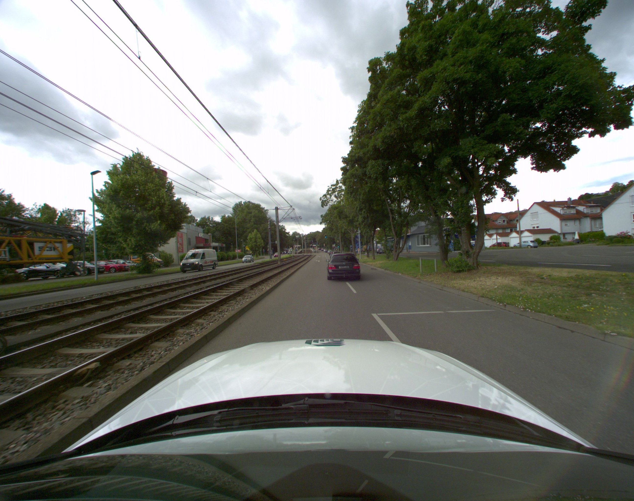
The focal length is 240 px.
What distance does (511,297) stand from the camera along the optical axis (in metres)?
6.22

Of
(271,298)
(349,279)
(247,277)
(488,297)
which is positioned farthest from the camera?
(247,277)

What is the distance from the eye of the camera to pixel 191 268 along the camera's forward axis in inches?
1006

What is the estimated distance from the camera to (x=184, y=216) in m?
24.5

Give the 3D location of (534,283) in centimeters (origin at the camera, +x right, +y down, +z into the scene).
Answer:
(656, 105, 732)

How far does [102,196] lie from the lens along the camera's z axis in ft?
67.1

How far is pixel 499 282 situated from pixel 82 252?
2049cm

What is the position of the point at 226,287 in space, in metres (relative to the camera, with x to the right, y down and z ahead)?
(-4.22, 1.70, 10.58)

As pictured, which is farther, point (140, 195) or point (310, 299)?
point (140, 195)

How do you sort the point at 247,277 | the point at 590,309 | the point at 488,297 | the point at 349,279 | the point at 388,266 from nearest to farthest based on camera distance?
the point at 590,309 < the point at 488,297 < the point at 349,279 < the point at 247,277 < the point at 388,266

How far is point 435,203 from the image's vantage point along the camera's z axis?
10.9 m

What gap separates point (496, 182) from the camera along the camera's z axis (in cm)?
1198

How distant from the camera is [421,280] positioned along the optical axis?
1091 cm

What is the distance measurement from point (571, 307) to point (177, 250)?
45076mm

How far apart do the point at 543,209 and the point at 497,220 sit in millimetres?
14590

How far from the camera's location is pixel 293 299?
25.1 feet

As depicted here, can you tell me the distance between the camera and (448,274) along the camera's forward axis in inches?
429

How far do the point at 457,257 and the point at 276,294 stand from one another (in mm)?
8574

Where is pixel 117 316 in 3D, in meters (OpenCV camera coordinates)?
(-5.09, 1.65, 5.92)

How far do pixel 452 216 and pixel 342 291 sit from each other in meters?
5.77

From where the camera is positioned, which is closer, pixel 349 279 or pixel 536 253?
pixel 349 279

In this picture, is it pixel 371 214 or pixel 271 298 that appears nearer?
pixel 271 298

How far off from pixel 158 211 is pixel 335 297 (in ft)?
70.6
